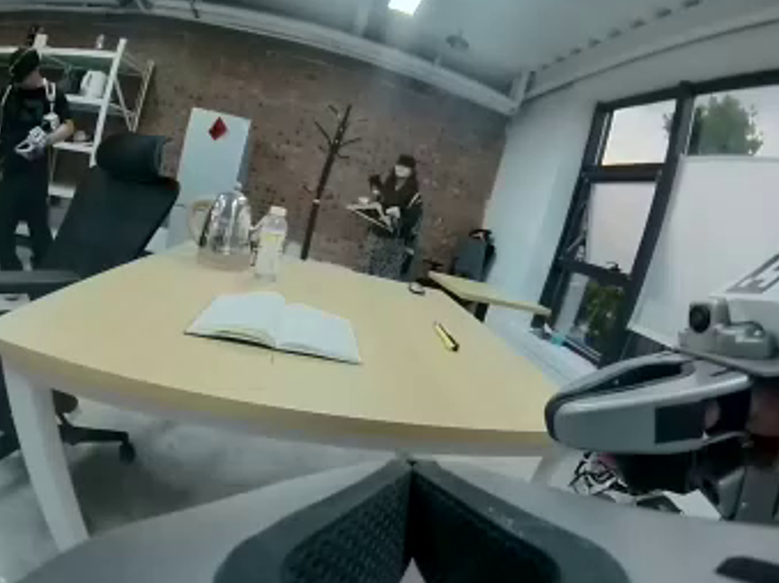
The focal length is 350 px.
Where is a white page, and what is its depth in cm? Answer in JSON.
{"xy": [306, 331], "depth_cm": 58.6}
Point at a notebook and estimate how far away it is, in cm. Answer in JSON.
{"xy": [260, 320], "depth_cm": 58.2}
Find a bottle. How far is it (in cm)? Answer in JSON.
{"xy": [274, 226], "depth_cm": 85.5}
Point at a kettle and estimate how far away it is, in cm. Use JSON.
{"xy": [224, 246], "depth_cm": 88.4}
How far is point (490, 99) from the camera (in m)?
3.454
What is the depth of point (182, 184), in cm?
261.5
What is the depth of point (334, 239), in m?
3.629
